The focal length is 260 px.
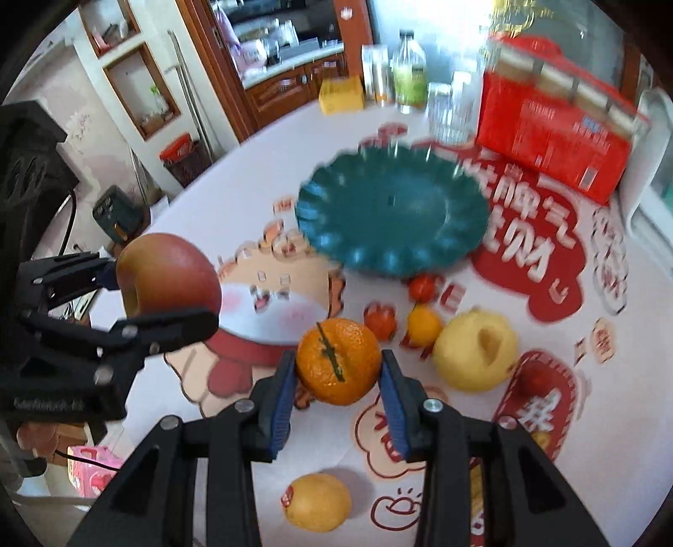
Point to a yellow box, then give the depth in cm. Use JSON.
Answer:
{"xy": [341, 95], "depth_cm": 45.7}

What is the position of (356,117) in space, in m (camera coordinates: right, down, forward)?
(0.040, -0.379, 0.472)

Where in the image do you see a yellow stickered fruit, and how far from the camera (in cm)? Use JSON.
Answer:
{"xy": [318, 501], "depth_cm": 13.8}

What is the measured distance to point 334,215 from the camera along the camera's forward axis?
314mm

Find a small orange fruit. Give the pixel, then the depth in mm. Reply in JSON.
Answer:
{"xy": [425, 324], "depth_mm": 209}

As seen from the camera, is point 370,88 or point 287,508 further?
point 370,88

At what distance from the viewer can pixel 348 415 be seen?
0.208 metres

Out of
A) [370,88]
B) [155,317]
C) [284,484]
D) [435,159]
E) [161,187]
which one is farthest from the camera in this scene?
[161,187]

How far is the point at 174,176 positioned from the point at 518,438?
156.8cm

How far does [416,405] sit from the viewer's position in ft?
0.248

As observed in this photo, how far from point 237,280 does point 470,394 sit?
0.287 metres

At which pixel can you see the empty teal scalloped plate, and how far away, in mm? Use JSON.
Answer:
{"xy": [463, 219], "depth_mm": 270}

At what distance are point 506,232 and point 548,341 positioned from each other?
5.65 inches

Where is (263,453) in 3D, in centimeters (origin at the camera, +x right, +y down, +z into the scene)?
(-2.2, 4.8, 6.2)

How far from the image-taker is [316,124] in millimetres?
481

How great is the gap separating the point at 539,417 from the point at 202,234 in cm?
49.9

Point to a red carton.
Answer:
[551, 126]

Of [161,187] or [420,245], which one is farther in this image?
[161,187]

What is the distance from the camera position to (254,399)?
7.8cm

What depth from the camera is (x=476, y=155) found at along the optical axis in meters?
0.351

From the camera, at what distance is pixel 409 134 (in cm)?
40.5

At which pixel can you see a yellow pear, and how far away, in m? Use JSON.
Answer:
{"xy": [475, 354], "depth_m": 0.160}

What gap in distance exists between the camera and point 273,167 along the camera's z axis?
16.41 inches
